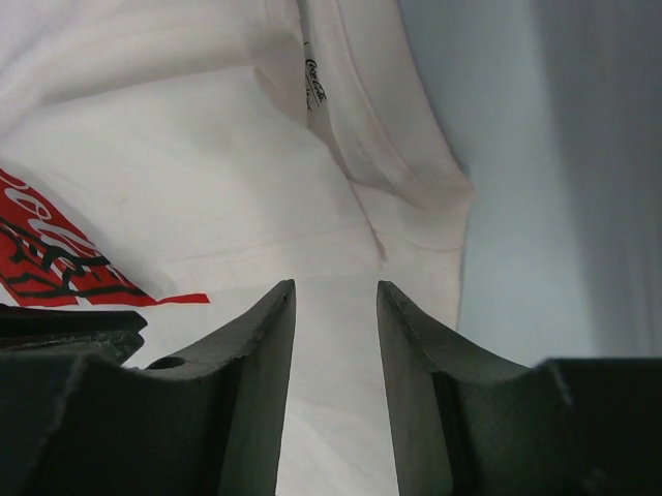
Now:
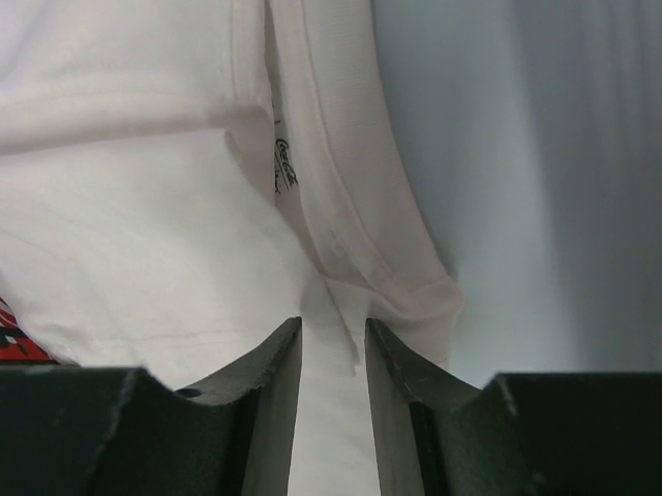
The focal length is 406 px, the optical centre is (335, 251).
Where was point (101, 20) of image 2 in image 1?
out of view
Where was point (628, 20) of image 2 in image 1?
out of view
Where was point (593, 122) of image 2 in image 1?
[584, 22]
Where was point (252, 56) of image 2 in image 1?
out of view
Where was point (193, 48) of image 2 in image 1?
out of view
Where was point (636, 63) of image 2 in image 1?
out of view
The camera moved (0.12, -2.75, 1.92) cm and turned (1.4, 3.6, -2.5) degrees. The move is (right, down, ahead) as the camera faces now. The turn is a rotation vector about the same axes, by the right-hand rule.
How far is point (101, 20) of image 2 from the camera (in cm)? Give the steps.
Same point in image 1: out of view, so can't triangulate
Depth ≈ 12.0 cm
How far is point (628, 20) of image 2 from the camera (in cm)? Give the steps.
Same point in image 1: out of view, so can't triangulate
Depth ≈ 9.1 cm
